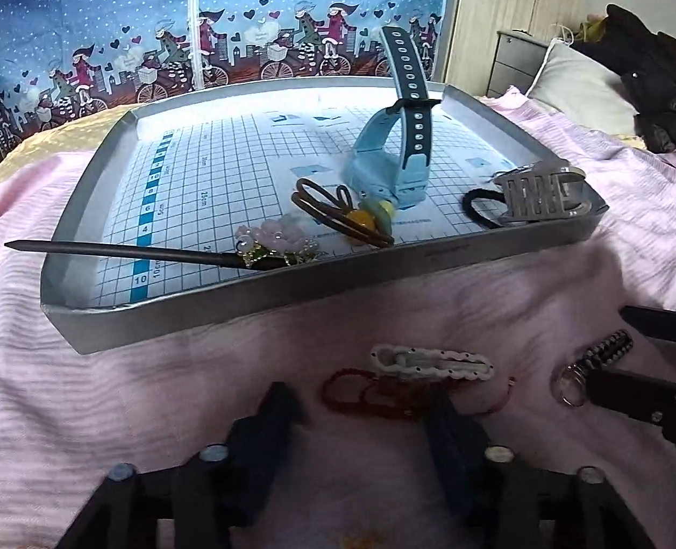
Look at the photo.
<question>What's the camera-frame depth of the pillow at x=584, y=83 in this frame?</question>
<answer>57.2 cm</answer>
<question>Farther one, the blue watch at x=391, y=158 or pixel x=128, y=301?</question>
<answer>the blue watch at x=391, y=158</answer>
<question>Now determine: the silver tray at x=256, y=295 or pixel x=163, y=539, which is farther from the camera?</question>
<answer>the silver tray at x=256, y=295</answer>
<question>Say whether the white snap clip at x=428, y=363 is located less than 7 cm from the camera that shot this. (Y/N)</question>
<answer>N</answer>
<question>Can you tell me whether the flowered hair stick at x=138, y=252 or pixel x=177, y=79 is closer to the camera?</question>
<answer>the flowered hair stick at x=138, y=252</answer>
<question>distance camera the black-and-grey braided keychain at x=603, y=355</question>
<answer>12.2 cm</answer>
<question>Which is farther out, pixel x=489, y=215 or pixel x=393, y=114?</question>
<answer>pixel x=489, y=215</answer>
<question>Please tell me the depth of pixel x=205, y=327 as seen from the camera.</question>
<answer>13.1 cm</answer>
